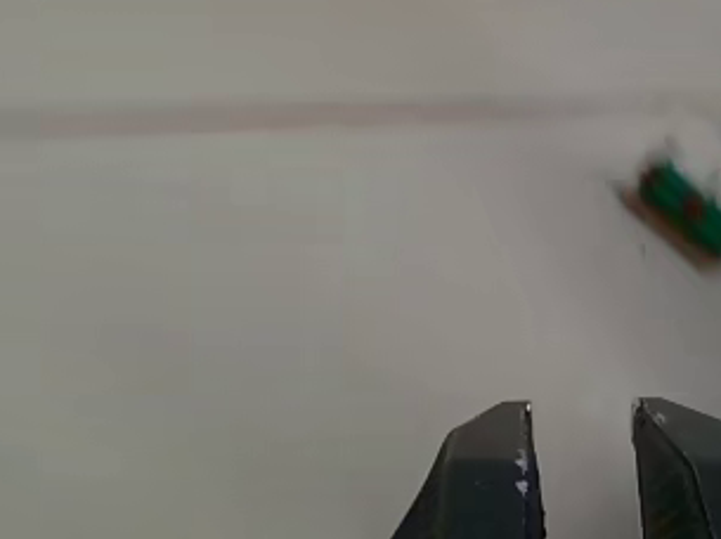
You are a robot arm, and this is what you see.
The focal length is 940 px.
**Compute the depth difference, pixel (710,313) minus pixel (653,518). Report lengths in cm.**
21.9 centimetres

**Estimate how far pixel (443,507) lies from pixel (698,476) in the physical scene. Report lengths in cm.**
2.1 centimetres

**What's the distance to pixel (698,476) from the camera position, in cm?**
7.2 centimetres

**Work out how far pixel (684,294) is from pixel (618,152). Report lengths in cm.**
8.1 centimetres

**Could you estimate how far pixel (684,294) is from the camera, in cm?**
30.3 centimetres

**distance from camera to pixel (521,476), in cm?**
7.7 centimetres

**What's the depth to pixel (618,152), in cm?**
36.3 centimetres

